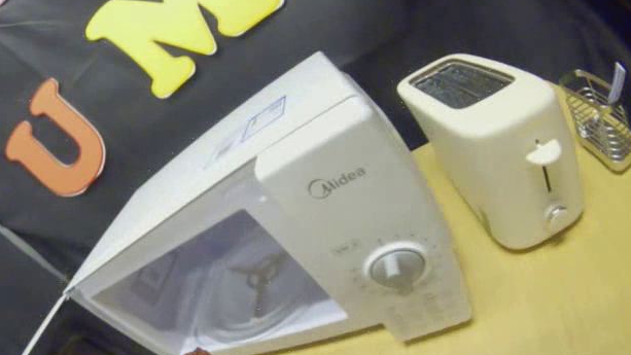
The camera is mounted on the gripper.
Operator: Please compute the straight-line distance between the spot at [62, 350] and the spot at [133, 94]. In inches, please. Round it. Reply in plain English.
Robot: Best guess: 24 inches.
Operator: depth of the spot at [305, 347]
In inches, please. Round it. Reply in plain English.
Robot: Somewhere near 14 inches.
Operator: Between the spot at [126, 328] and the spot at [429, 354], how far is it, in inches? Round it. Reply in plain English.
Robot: About 14 inches apart.
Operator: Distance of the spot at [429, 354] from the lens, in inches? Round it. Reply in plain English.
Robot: It's 11 inches away.
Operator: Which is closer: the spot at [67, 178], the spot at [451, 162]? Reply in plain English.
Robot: That would be the spot at [451, 162].
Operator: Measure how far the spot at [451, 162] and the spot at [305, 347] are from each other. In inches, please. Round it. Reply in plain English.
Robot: Straight line: 12 inches.
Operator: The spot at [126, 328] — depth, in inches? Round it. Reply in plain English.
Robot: The camera is 12 inches from the spot at [126, 328].
